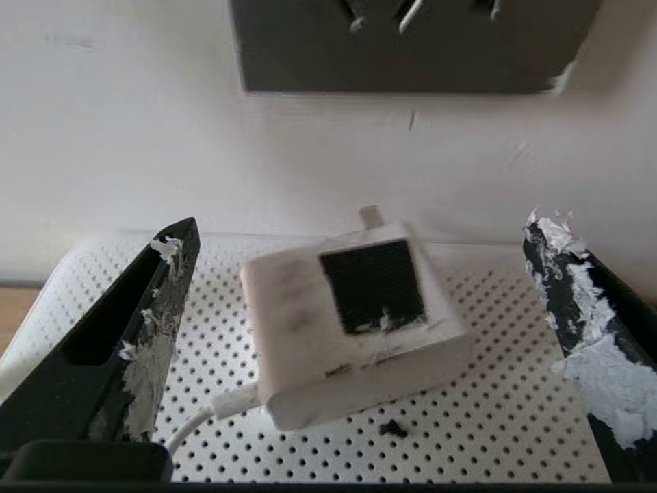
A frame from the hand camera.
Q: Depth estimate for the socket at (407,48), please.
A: Looks like 119 mm.
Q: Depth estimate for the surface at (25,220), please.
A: Looks like 187 mm.
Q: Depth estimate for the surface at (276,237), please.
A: Looks like 184 mm.
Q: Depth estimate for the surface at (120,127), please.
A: Looks like 151 mm.
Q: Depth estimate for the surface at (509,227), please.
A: Looks like 178 mm.
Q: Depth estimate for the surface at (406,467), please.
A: Looks like 121 mm.
